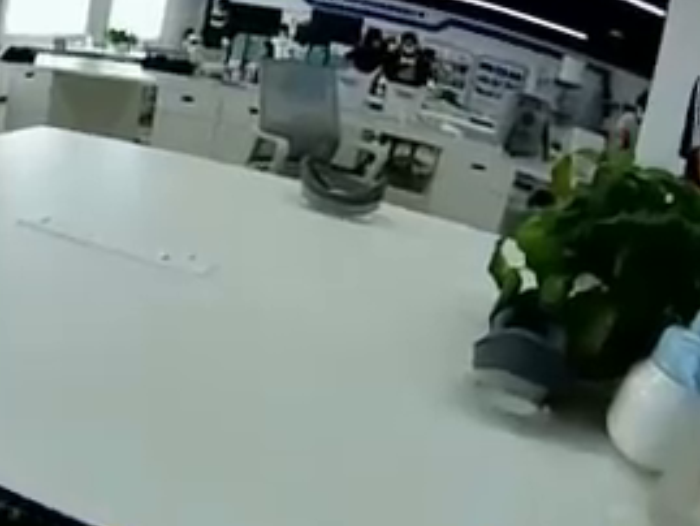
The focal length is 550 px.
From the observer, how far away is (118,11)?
519.2cm

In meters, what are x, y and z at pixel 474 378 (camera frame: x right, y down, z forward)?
(0.135, 0.122, 0.568)

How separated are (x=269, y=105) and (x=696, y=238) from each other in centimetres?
221.6

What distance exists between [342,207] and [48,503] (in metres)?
0.82

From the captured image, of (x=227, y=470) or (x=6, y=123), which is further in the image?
(x=6, y=123)

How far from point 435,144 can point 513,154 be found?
1.669 feet

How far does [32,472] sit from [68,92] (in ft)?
11.21

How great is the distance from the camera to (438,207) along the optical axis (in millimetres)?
2903

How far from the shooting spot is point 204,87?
2838 mm

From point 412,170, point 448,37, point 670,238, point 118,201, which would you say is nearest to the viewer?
point 670,238

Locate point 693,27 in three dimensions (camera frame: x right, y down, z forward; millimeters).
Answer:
(1922, -1315, 2404)

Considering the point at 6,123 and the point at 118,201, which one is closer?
the point at 118,201

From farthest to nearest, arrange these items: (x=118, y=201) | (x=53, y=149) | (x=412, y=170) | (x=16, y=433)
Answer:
(x=412, y=170) → (x=53, y=149) → (x=118, y=201) → (x=16, y=433)

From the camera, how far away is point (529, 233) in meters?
0.62

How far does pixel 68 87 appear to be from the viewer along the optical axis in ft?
10.03

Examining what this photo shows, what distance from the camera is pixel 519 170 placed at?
274.7 centimetres

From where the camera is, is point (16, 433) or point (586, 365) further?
point (586, 365)

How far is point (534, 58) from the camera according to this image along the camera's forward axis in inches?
200.41

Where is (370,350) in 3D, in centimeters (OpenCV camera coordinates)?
(2.3, 9.3, 58.6)

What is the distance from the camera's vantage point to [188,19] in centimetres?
538.0

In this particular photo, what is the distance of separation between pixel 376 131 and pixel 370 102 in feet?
1.49

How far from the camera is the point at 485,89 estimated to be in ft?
16.95

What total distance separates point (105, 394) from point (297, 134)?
221.0 cm
